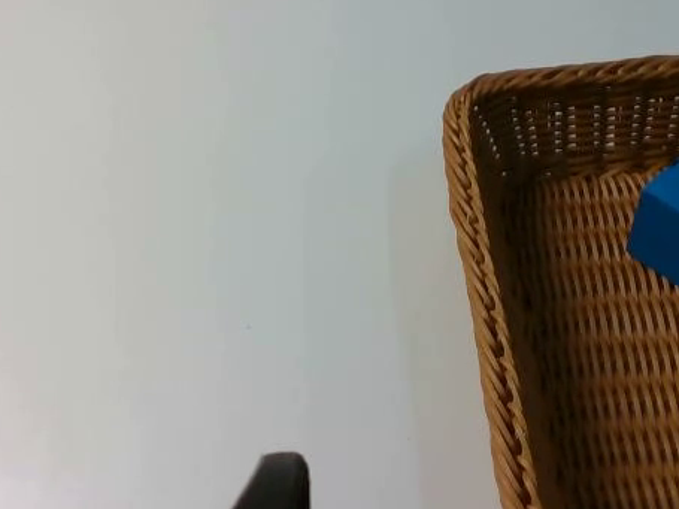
How far into the scene is the surface at (321, 136), counting from the camera? A rough figure will do.

approximately 0.60 metres

From where this photo was taken, how far away is the surface at (178, 263)? A rough figure will do.

approximately 0.54 metres

What distance is the surface at (429, 42) from the camera at? A rough figure will do.

approximately 0.66 metres

